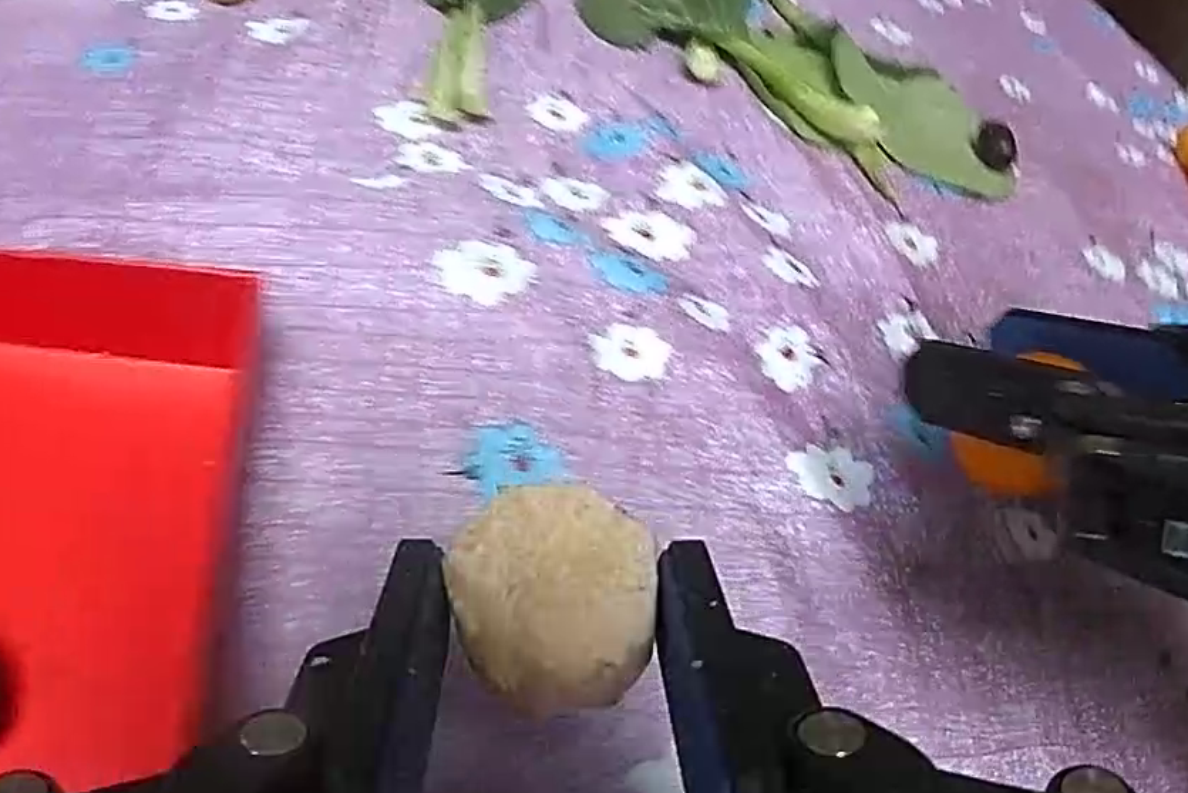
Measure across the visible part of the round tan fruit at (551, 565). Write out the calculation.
Physical span ≈ 3.2 cm
Edges: (543, 484), (566, 712)
Span in the image = √((566 − 543)² + (712 − 484)²) = 229 px
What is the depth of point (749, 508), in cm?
21.4
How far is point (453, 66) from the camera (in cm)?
32.6
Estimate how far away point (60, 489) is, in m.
0.178
